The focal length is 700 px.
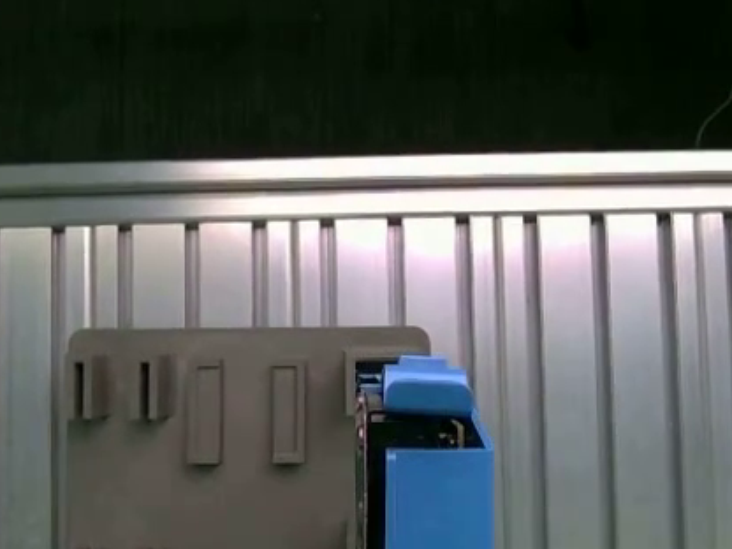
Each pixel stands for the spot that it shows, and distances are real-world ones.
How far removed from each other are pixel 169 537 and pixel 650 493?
0.908ft

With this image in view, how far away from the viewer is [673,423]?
39.9cm

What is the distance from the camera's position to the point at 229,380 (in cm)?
39.0

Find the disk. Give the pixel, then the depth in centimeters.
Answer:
[430, 495], 11.9 centimeters

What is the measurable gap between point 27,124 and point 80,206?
93.7 cm

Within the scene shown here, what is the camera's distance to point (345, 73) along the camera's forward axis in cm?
122.9

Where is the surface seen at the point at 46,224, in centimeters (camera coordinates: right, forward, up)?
(-18.7, 40.9, 2.9)

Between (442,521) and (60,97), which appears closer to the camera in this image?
(442,521)

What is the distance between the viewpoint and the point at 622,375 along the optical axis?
15.81 inches

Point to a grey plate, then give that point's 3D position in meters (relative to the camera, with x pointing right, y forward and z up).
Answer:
(212,488), at (-0.087, 0.385, -0.121)

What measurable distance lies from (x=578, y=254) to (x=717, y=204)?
0.289ft

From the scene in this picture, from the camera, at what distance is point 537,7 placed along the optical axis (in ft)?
4.098

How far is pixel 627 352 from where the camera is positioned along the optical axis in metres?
0.403

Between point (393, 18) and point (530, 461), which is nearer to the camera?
point (530, 461)

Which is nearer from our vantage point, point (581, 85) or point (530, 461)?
point (530, 461)

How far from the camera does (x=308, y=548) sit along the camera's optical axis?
1.253 feet

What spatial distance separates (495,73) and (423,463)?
119.7 centimetres

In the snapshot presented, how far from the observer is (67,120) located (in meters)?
1.219

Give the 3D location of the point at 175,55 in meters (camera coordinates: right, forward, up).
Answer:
(-0.331, 1.231, 0.379)
